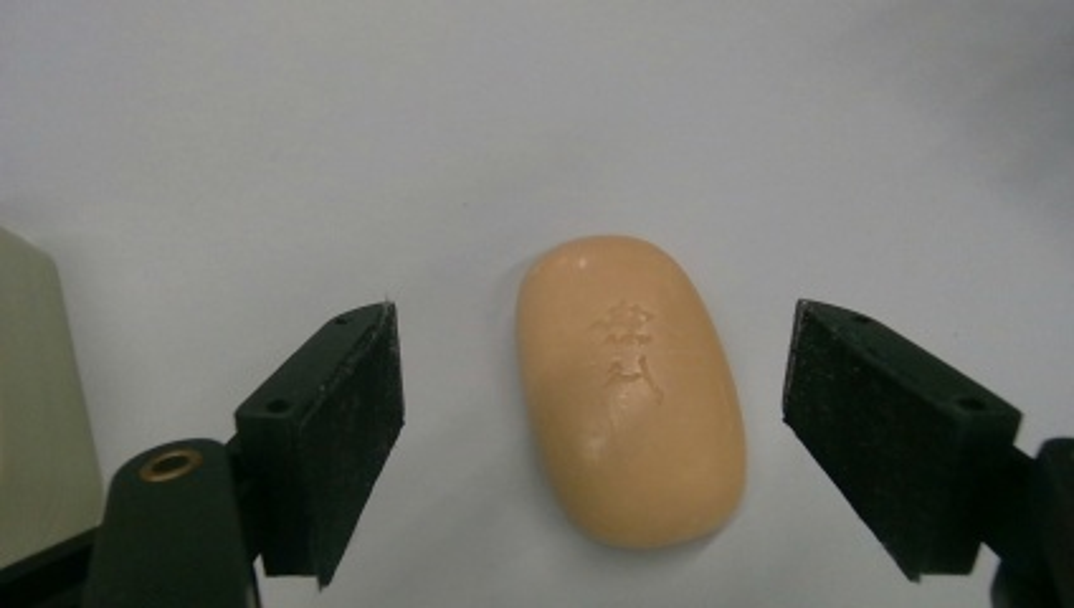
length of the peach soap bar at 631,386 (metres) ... 0.087
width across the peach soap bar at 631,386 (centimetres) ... 5.5
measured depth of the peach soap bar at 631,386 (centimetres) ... 14.1
